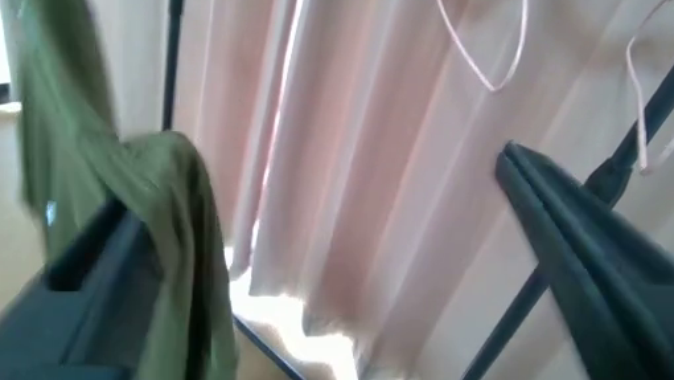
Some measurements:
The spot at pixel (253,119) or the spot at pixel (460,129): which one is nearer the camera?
The spot at pixel (460,129)
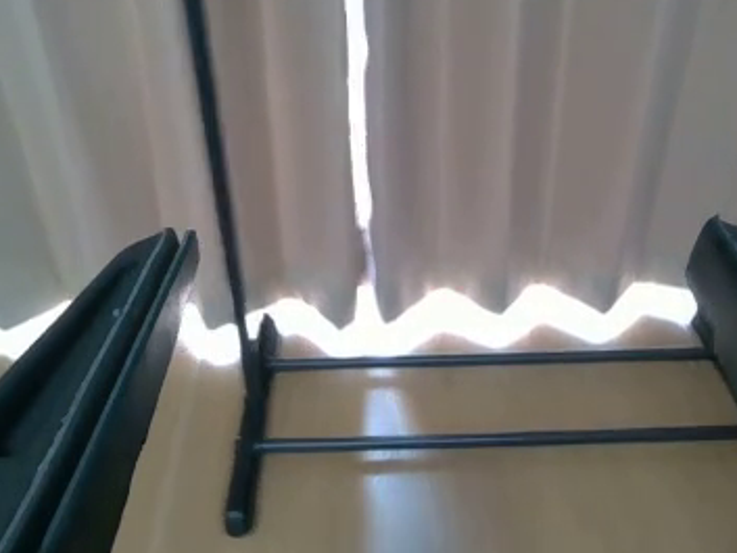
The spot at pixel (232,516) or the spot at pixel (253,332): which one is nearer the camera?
The spot at pixel (232,516)
